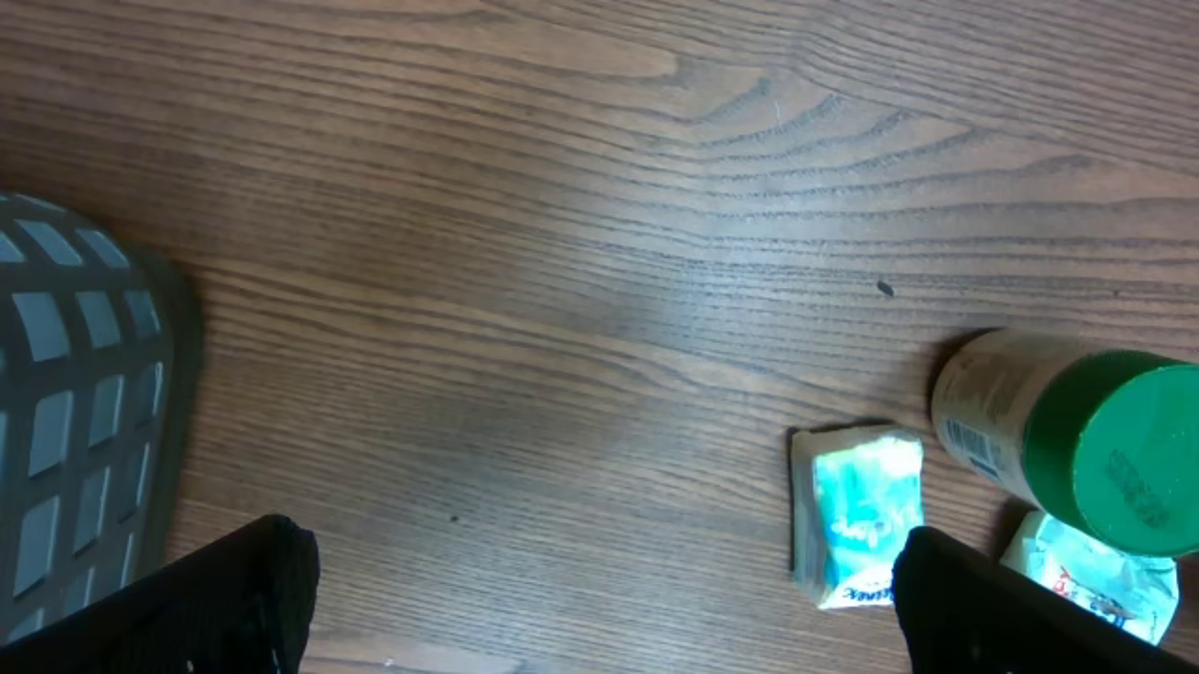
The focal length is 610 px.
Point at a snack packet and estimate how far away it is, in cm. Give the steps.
Pixel: (855, 465)
Opposite edges: (856, 430), (859, 606)
Size in pixels = sqrt((859 - 856)**2 + (606 - 430)**2) = 176 px
True size ~ 7.5 cm
Distance from the camera = focal length * true size / size in pixels = 610 * 7.5 / 176 = 26.0 cm
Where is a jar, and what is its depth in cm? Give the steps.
Pixel: (1063, 410)
Opposite edges: (1056, 515), (1091, 342)
Size in pixels = sqrt((1091 - 1056)**2 + (515 - 342)**2) = 177 px
True size ~ 6.2 cm
Distance from the camera = focal length * true size / size in pixels = 610 * 6.2 / 177 = 21.4 cm
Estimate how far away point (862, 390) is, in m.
0.275
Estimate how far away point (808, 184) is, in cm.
26.1
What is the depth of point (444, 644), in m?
0.288
